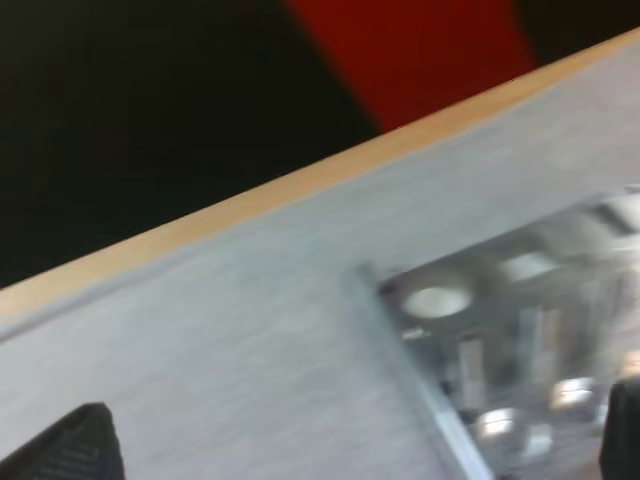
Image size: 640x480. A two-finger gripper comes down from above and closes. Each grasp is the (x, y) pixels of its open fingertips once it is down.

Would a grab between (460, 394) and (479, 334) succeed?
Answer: Yes

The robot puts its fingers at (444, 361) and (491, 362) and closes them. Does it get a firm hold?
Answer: Yes

